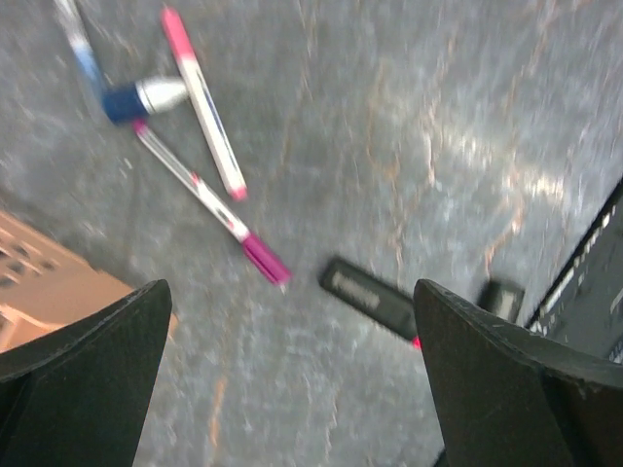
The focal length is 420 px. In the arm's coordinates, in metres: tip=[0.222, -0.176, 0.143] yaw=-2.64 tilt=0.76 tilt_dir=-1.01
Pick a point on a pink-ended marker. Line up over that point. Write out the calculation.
Pink-ended marker: at (170, 19)
Spot straight below the gripper: (304, 236)
Offset right in the picture: about -0.082 m
Offset up in the picture: about 0.137 m
Picture right, in the arm's axes = (cos(yaw), sin(yaw)) = (cos(-2.64), sin(-2.64)) = (-0.877, -0.481)
Picture up, in the arm's axes = (-sin(yaw), cos(yaw)) = (0.481, -0.877)
Move = offset right * picture right + offset up * picture up = -0.082 * (-0.877, -0.481) + 0.137 * (0.481, -0.877) = (0.138, -0.081) m
Target = tip + move = (0.222, -0.176) + (0.138, -0.081) = (0.360, -0.257) m
Distance to move = sqrt(0.138^2 + (-0.081)^2) = 0.160 m
Lined up to begin with (within 0.02 m)? 0.160 >= 0.02, so no
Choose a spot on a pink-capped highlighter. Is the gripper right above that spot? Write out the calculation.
Pink-capped highlighter: at (260, 255)
Spot straight below the gripper: (304, 236)
Offset right in the picture: about -0.029 m
Offset up in the picture: about -0.011 m
Picture right, in the arm's axes = (cos(yaw), sin(yaw)) = (cos(-2.64), sin(-2.64)) = (-0.877, -0.481)
Picture up, in the arm's axes = (-sin(yaw), cos(yaw)) = (0.481, -0.877)
Move = offset right * picture right + offset up * picture up = -0.029 * (-0.877, -0.481) + (-0.011) * (0.481, -0.877) = (0.020, 0.024) m
Target = tip + move = (0.222, -0.176) + (0.020, 0.024) = (0.242, -0.152) m
Distance to move = sqrt(0.020^2 + 0.024^2) = 0.031 m
Lined up (within 0.02 m)? 0.031 >= 0.02, so no
